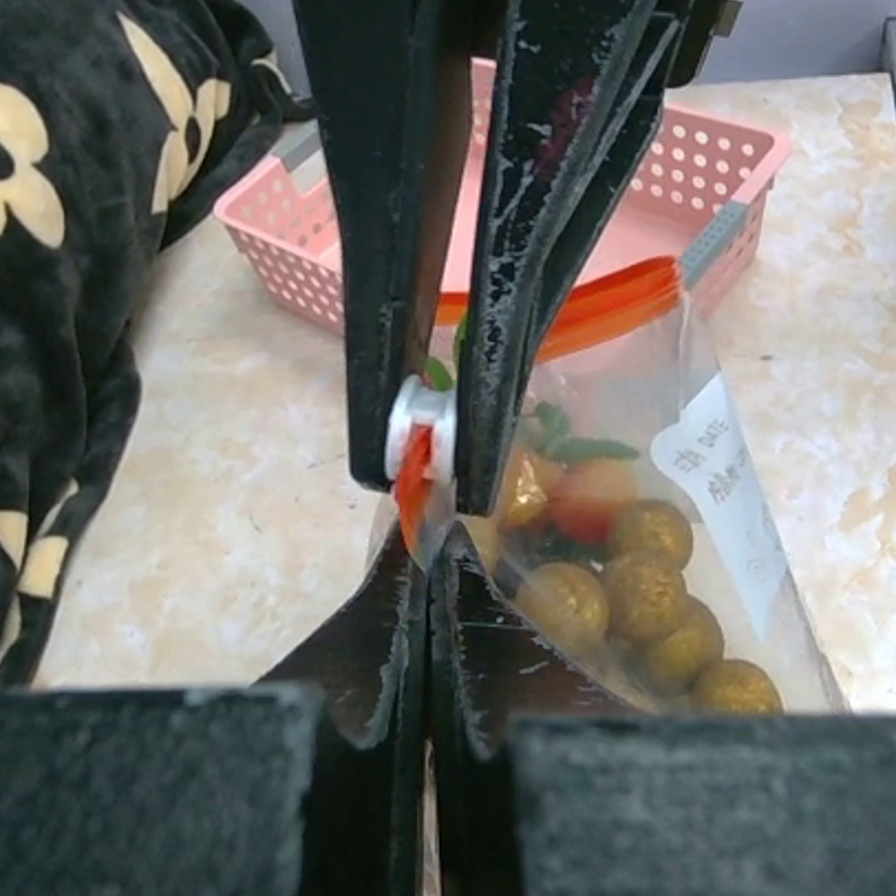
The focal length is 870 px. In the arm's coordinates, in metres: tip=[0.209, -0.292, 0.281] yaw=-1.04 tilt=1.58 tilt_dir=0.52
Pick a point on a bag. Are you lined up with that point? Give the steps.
Bag: pixel (610, 544)
Where the gripper would land if lowered vertically: (434, 544)
Offset right in the image ≈ 0.028 m
Offset up in the image ≈ 0.017 m
Image right, in the arm's axes = (cos(yaw), sin(yaw)) = (cos(-1.04), sin(-1.04)) = (0.506, -0.862)
Image up, in the arm's axes = (-sin(yaw), cos(yaw)) = (0.862, 0.506)
Move = offset right * image right + offset up * image up = 0.028 * (0.506, -0.862) + 0.017 * (0.862, 0.506) = (0.029, -0.016) m
Target = tip + move = (0.209, -0.292) + (0.029, -0.016) = (0.238, -0.308) m
Distance to move = sqrt(0.029^2 + (-0.016)^2) = 0.033 m
Lined up (within 0.02 m)? 0.033 >= 0.02, so no
